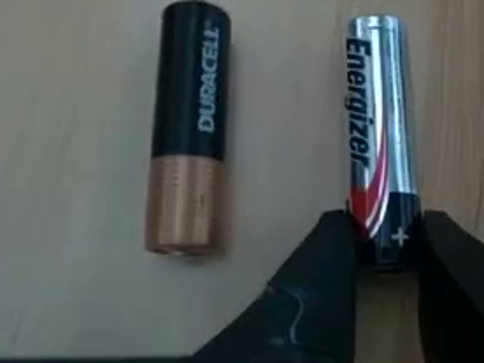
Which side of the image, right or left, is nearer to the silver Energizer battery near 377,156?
right
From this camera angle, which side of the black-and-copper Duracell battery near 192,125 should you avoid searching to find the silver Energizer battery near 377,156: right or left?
left
